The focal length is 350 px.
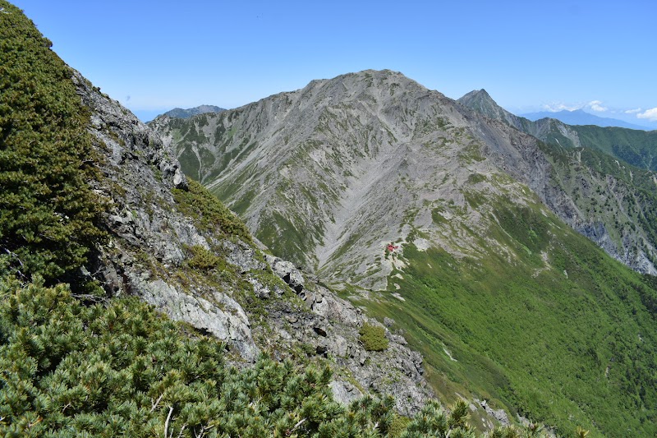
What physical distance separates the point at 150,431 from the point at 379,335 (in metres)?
45.3

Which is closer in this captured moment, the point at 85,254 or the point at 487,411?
the point at 85,254

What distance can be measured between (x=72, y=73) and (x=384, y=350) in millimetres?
54582

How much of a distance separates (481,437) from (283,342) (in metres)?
26.2

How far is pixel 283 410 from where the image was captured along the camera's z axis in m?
13.6

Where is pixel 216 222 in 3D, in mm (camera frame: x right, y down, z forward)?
(-14549, 426, 46031)

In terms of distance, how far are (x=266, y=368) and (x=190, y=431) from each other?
4.37m

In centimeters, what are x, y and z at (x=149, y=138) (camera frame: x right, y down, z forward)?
(-2452, -1105, 4869)

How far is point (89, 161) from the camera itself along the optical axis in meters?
33.5

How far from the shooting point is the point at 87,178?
103ft

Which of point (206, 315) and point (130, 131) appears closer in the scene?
point (206, 315)

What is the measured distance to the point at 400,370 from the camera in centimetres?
5194

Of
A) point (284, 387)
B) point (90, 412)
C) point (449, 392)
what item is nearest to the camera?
point (90, 412)

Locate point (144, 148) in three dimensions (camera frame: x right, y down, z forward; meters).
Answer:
(-24.00, -9.23, 46.38)

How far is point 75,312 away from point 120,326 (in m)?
2.20

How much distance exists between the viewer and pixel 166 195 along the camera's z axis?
42906 millimetres

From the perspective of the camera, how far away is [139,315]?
55.7ft

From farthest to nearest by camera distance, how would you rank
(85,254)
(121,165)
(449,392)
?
(449,392)
(121,165)
(85,254)

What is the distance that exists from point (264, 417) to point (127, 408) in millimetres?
4765

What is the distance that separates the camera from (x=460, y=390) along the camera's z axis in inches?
2926

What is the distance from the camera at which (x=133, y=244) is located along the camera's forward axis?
3216 centimetres

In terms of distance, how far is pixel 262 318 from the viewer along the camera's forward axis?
126 ft

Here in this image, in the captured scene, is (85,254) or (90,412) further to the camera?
(85,254)
